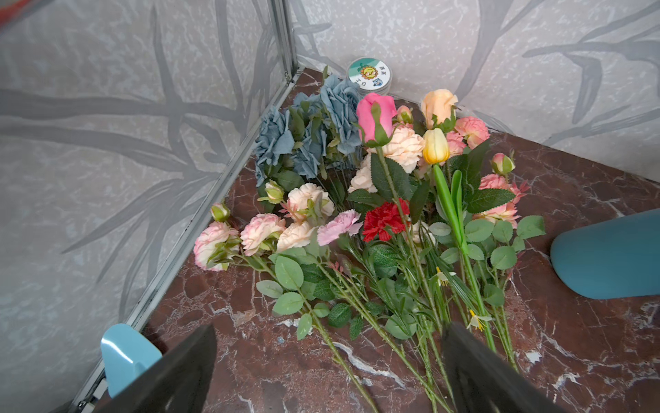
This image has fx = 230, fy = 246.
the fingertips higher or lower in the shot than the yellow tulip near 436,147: lower
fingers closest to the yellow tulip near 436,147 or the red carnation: the red carnation
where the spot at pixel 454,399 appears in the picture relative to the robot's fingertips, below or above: below
